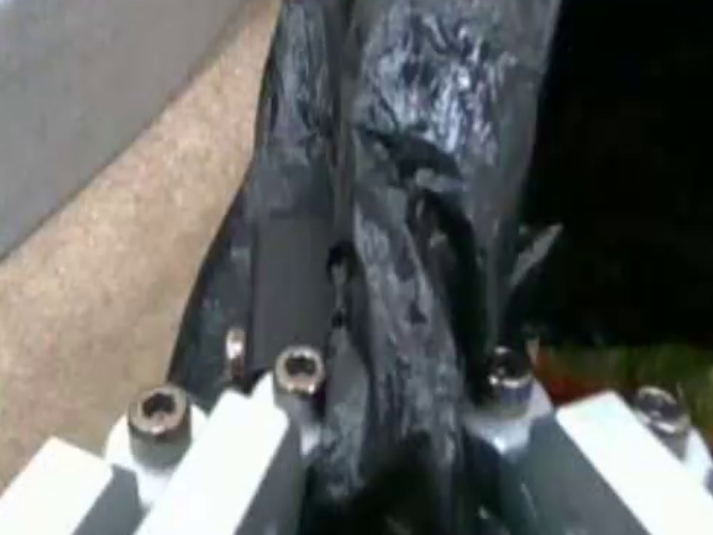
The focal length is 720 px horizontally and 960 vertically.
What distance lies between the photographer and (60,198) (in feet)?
1.72

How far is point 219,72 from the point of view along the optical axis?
0.65 meters

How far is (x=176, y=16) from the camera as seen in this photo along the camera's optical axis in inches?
21.78

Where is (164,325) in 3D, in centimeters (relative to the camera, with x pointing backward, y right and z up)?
(-50.7, -13.9, -3.1)

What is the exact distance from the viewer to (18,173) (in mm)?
468

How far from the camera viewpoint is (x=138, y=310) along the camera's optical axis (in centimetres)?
50.9

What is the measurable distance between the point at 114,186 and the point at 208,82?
12.5 centimetres

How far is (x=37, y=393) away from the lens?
46.2cm

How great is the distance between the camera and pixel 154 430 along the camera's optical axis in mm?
91

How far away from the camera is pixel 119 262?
52.5 cm

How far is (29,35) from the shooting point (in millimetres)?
420

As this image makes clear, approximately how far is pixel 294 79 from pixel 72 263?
432 mm

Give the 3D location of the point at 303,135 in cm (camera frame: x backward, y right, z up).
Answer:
(-13.0, -1.0, 1.8)

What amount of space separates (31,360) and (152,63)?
0.20 m

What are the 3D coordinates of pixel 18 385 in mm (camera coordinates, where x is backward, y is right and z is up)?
(-461, -226, -59)
